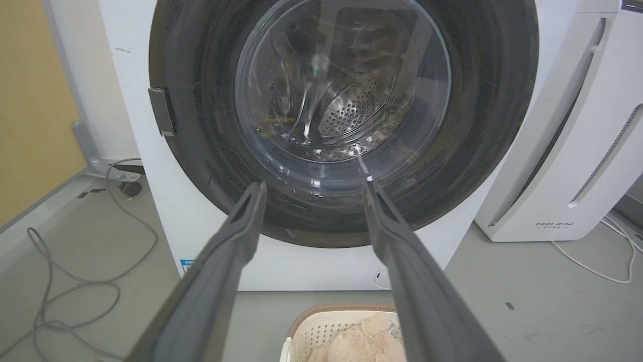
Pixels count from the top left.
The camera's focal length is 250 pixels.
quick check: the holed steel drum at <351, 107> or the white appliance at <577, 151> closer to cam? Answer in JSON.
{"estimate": "holed steel drum"}
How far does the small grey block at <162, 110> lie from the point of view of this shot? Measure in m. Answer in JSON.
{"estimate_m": 0.308}
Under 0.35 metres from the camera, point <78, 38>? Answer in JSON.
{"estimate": false}
